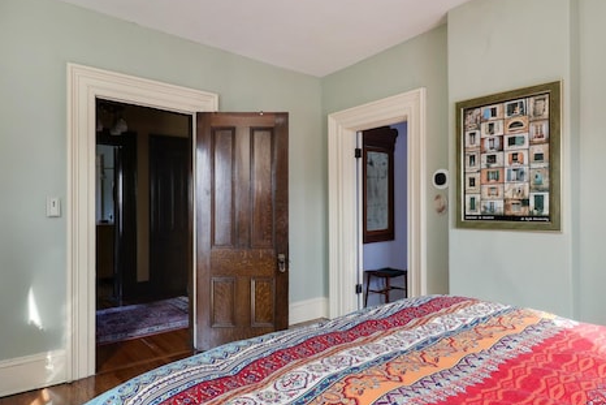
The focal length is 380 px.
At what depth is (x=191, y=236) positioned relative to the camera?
3.13 meters

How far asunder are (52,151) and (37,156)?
10 centimetres

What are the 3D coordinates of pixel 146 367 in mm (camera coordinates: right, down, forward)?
(-1177, 1240, 2735)

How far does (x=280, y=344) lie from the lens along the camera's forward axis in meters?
1.21

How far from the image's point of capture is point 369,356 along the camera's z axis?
112 cm

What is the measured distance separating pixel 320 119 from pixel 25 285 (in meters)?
3.00

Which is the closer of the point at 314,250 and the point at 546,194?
the point at 546,194

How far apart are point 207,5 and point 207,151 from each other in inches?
40.6

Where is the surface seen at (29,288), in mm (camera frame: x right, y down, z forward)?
(-1766, 554, 2333)

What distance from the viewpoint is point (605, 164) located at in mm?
2278

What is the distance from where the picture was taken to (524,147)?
2.44m

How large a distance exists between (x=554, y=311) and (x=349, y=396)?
1994 mm

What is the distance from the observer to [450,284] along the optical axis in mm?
2756

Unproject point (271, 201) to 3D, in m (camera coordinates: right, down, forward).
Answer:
(-0.27, -0.01, 3.09)

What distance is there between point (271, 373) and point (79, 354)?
2177mm

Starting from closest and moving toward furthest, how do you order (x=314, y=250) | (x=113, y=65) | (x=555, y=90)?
1. (x=555, y=90)
2. (x=113, y=65)
3. (x=314, y=250)

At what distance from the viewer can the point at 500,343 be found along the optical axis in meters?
1.27

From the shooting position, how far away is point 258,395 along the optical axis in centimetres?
87

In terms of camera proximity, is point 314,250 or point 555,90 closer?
point 555,90

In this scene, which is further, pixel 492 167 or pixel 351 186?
pixel 351 186

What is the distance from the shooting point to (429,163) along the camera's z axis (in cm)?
311

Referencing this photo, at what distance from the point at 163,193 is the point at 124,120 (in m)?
1.02

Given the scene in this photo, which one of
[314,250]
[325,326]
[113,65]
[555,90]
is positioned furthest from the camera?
[314,250]
